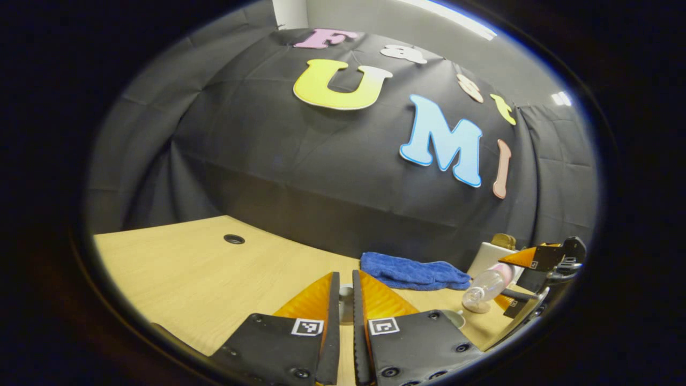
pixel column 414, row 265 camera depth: 46 cm
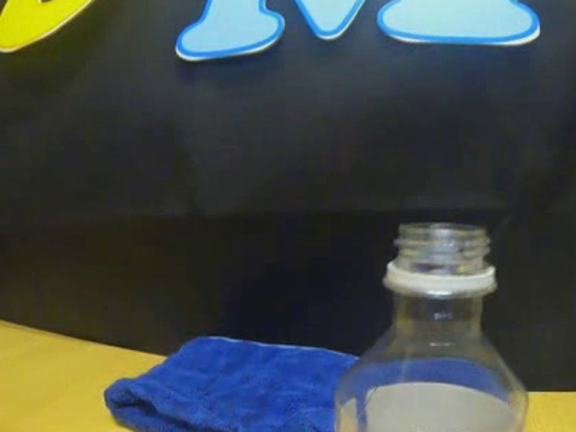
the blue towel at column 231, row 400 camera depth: 32 cm
